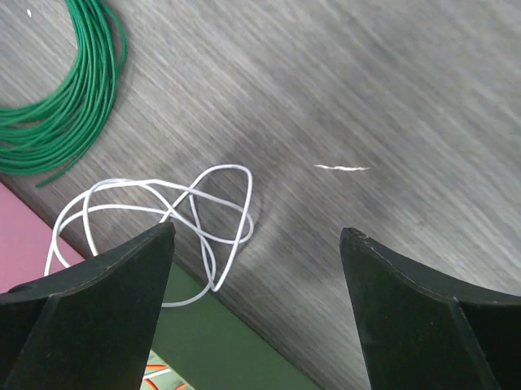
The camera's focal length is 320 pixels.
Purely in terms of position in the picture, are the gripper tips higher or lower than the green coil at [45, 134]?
lower
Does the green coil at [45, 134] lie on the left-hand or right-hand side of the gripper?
left
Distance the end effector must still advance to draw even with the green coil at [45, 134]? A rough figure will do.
6cm
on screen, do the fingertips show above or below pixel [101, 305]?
above
